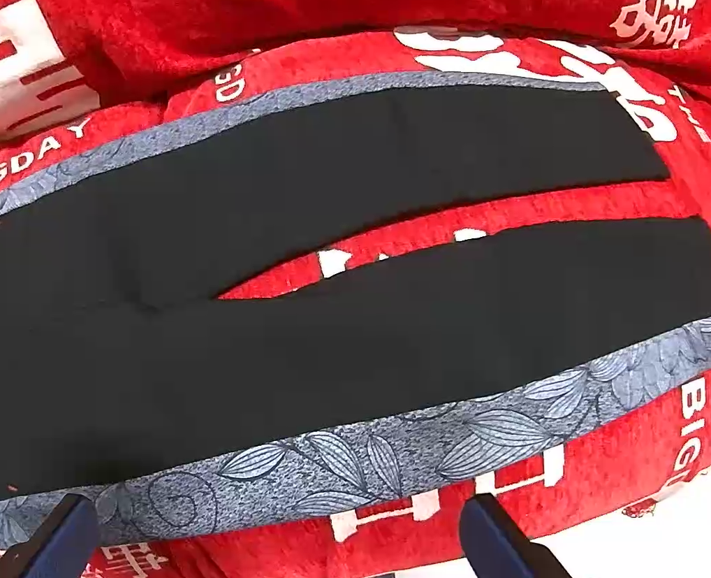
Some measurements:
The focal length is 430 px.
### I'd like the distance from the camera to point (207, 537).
28.2 centimeters.

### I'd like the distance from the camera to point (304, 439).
27.3 centimeters.

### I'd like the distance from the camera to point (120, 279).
30.7 centimeters.

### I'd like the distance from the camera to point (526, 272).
30.8 centimeters.

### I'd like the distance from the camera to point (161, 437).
26.5 centimeters.

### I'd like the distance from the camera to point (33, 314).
28.7 centimeters.

